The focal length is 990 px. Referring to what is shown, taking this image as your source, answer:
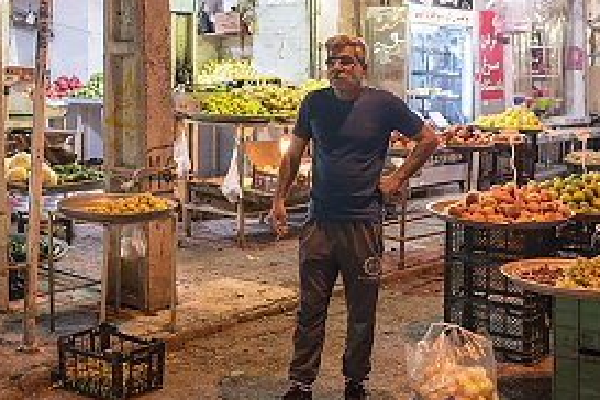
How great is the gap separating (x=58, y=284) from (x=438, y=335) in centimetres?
412

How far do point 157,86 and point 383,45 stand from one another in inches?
340

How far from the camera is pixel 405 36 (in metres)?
15.9

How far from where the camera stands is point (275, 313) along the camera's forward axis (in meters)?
8.61

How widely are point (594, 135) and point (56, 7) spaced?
10.9 metres

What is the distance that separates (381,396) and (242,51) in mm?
9408

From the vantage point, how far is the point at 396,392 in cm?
667

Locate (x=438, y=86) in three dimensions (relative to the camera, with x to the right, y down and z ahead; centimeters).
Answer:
(246, -204, 1797)

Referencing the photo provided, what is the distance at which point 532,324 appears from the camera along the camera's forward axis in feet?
24.6

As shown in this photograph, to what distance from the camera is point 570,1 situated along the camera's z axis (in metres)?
21.4

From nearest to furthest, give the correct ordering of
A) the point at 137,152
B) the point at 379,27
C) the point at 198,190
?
the point at 137,152 → the point at 198,190 → the point at 379,27

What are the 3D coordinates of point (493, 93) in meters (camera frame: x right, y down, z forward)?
(3.52, -1.97, 18.48)

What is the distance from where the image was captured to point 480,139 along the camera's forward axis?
11.9m

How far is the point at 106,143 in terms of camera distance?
8105mm

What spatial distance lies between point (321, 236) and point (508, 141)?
20.4 feet

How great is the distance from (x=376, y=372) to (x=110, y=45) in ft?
11.1

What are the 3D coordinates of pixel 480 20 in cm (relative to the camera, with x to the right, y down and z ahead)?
(324, -325, 1816)

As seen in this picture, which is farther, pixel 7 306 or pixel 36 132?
pixel 7 306

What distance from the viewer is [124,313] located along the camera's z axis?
8.02 m

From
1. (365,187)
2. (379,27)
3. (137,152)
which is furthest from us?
(379,27)

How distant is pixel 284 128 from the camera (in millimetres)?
12608

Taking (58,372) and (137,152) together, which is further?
(137,152)

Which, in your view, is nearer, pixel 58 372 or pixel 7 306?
pixel 58 372
